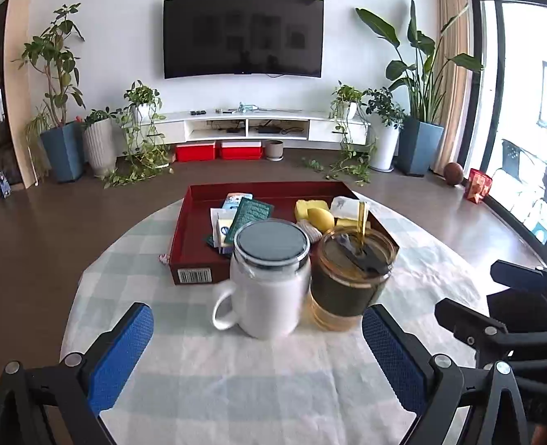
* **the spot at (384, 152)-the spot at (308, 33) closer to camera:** The spot at (308, 33)
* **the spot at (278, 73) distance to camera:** 1.85m
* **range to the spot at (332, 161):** 2.15m
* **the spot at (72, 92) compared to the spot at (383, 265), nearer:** The spot at (383, 265)
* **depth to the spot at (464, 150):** 2.07m
